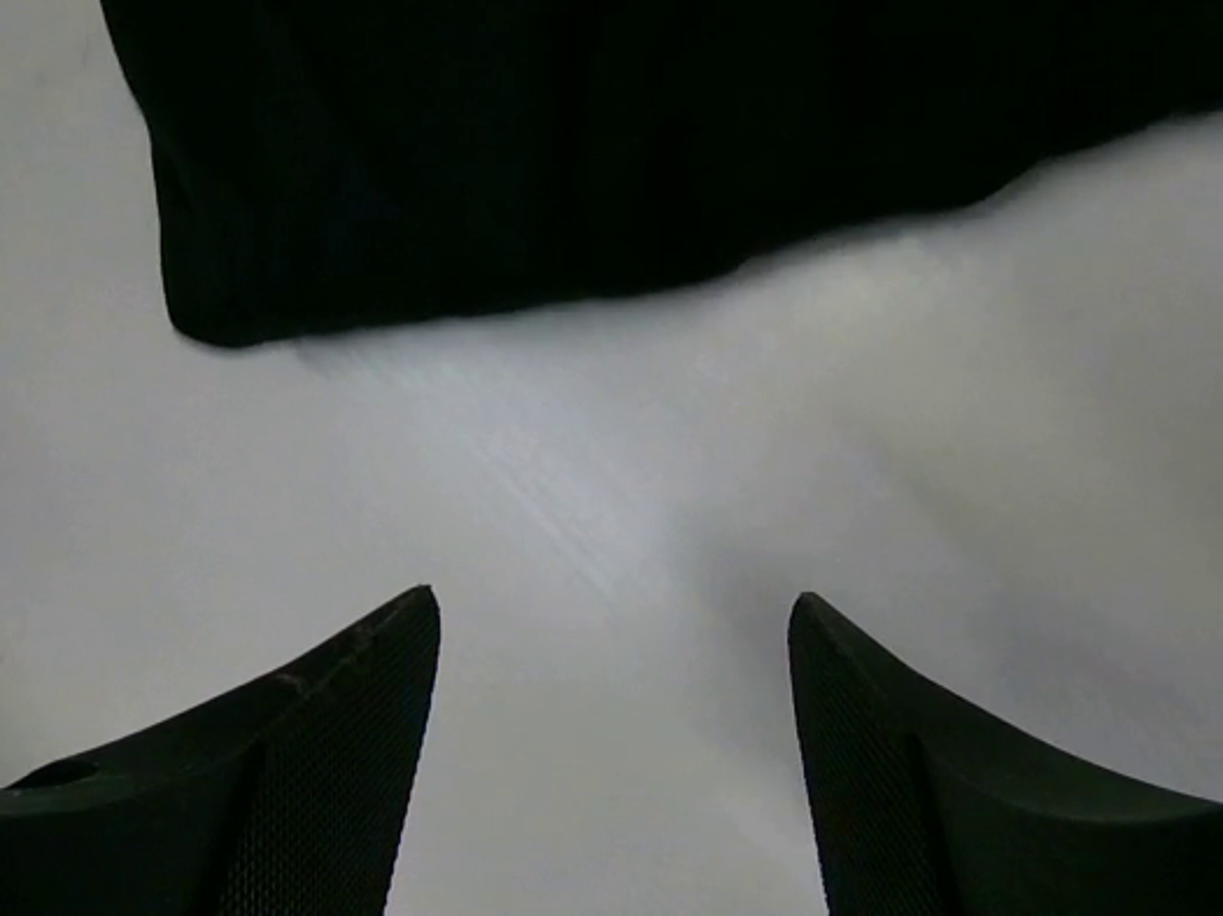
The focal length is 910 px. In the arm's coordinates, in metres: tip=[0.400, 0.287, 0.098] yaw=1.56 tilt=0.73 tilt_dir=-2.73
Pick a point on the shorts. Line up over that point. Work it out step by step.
Shorts: at (697, 103)
Where the gripper would land: (743, 501)
Error right in the picture ≈ -0.004 m
Error up in the picture ≈ 0.089 m
Picture right, in the arm's axes = (cos(yaw), sin(yaw)) = (cos(1.56), sin(1.56)) = (0.011, 1.000)
Picture up, in the arm's axes = (-sin(yaw), cos(yaw)) = (-1.000, 0.011)
Move = error right * picture right + error up * picture up = -0.004 * (0.011, 1.000) + 0.089 * (-1.000, 0.011) = (-0.089, -0.003) m
Goal = tip + move = (0.400, 0.287) + (-0.089, -0.003) = (0.311, 0.284) m
Length of the move = sqrt((-0.089)^2 + (-0.003)^2) = 0.089 m
Lined up before moving (within 0.02 m)? 0.089 >= 0.02, so no
